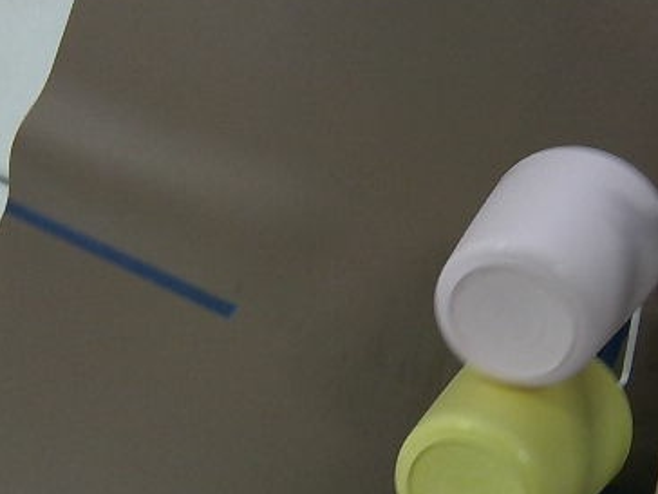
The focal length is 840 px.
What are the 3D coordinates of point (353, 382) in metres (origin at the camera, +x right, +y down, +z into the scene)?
(0.014, 0.078, 0.479)

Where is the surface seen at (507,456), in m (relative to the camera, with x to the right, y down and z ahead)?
(0.060, 0.071, 0.277)

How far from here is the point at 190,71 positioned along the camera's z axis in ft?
1.825

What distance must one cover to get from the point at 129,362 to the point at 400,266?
200 mm

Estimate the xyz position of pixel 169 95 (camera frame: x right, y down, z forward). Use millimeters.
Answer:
(-104, -99, 563)

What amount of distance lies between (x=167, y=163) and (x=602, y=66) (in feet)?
0.915

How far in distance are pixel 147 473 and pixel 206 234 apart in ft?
0.518

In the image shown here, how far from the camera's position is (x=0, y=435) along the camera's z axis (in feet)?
1.974

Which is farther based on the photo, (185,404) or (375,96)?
(185,404)

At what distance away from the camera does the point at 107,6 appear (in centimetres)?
59.5

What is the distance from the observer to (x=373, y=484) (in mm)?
467

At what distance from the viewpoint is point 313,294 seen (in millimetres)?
498

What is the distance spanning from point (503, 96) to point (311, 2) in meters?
0.138

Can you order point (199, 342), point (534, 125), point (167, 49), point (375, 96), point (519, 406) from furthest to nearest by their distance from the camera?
1. point (167, 49)
2. point (199, 342)
3. point (375, 96)
4. point (534, 125)
5. point (519, 406)

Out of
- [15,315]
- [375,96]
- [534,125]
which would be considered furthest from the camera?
[15,315]

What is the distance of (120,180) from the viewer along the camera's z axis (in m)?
0.575

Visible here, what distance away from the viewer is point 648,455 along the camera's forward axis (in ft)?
1.317

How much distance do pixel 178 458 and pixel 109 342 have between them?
0.306 ft

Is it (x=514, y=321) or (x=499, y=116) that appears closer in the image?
(x=514, y=321)

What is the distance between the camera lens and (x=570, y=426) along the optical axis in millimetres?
293

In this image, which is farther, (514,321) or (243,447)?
(243,447)

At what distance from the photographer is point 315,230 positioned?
501 millimetres

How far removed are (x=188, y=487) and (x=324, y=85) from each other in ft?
0.856
